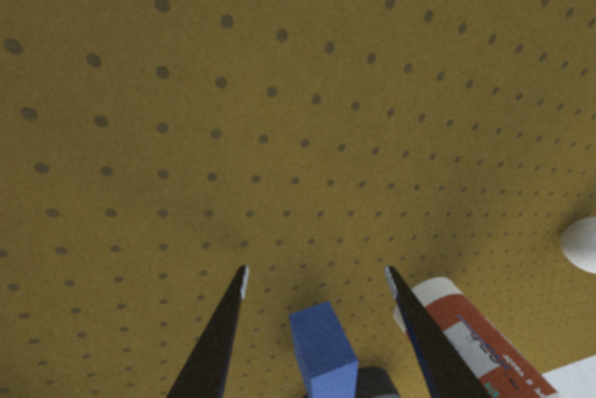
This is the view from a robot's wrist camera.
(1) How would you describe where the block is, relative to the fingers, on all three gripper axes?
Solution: Right 0.006m / down 0.056m / back 0.007m.
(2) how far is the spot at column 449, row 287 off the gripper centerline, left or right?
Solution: Right 0.100m.
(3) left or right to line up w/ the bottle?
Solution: Right.
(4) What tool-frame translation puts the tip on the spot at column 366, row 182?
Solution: Right 0.024m / up 0.032m / forward 0.024m.
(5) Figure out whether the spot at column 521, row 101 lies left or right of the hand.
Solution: Right.
